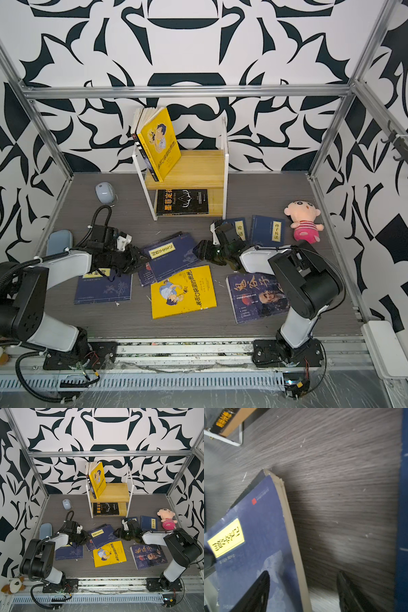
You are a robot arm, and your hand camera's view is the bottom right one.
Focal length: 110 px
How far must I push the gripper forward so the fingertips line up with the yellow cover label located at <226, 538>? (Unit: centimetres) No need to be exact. 7
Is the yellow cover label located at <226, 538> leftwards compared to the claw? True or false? true
